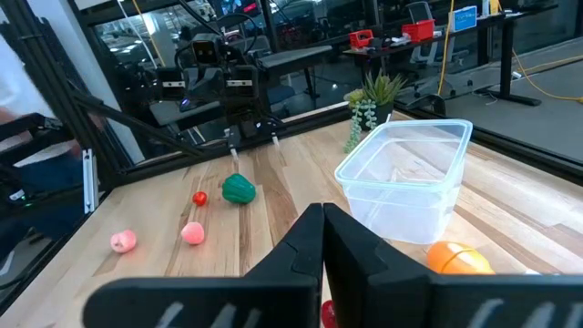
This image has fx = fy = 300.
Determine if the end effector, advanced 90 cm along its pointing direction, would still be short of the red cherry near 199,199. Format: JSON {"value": false}
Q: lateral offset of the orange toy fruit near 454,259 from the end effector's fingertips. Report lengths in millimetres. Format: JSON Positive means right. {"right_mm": 123}
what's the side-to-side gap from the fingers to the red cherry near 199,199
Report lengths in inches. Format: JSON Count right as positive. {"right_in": -7.2}
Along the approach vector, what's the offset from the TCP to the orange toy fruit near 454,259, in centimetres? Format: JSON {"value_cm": 11.2}
